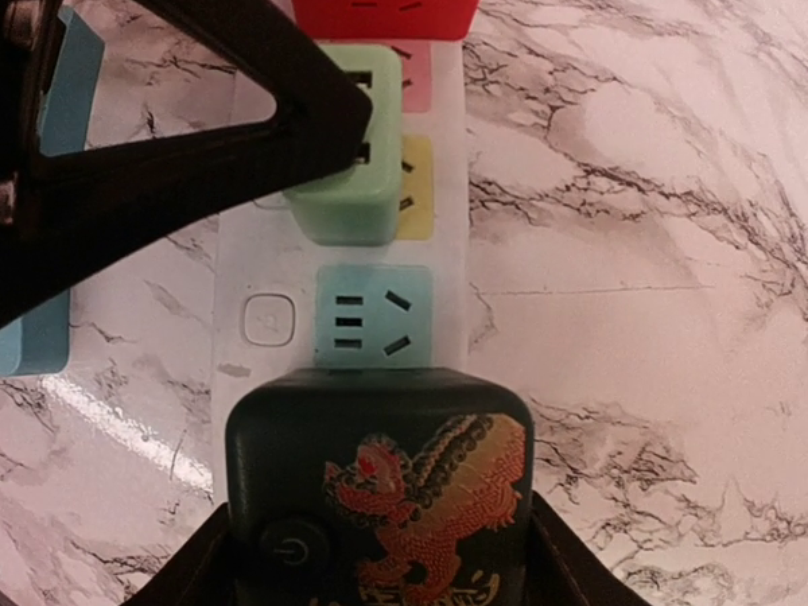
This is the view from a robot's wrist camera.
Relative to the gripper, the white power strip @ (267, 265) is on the left.
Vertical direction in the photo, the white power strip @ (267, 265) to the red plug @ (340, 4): up.
